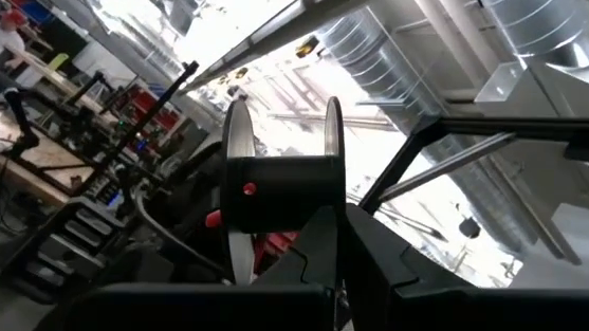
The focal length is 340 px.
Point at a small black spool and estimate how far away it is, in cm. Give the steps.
Pixel: (275, 188)
Opposite edges: (225, 167), (343, 163)
Apparent size = √((343 - 225)² + (167 - 163)²) = 118 px
Actual size ≈ 3.9 cm
Distance = focal length × actual size / apparent size = 340 × 3.9 / 118 = 11.2 cm
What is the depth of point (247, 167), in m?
0.118
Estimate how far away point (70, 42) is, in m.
4.700
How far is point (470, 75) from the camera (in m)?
2.454
